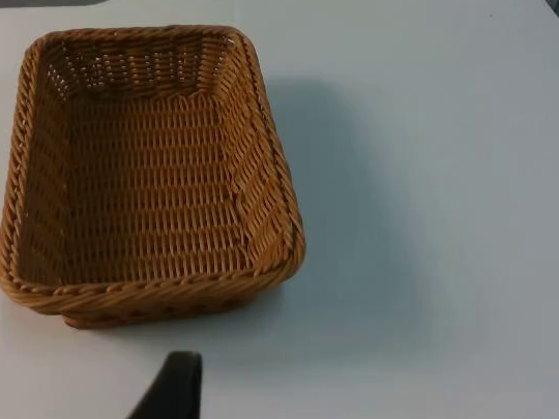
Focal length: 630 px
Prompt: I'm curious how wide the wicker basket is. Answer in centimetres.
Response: Roughly 20 cm.

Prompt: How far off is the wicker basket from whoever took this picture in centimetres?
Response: 53 cm from the camera.

